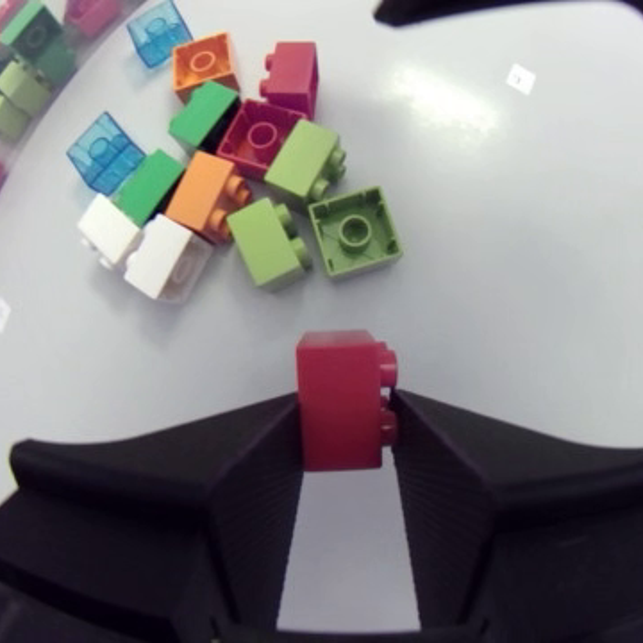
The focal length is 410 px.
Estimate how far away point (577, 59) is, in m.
0.200
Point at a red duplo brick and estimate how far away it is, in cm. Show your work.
Pixel: (349, 363)
Opposite edges: (299, 400), (384, 400)
Size in the image = 384 − 299 = 85 px
True size ≈ 2.0 cm
Distance from the camera = focal length × true size ÷ size in the image = 410 × 2.0 ÷ 85 = 9.6 cm
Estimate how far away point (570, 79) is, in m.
0.198
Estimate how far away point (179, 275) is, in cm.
16.7
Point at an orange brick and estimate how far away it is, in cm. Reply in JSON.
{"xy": [213, 193], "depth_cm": 15.6}
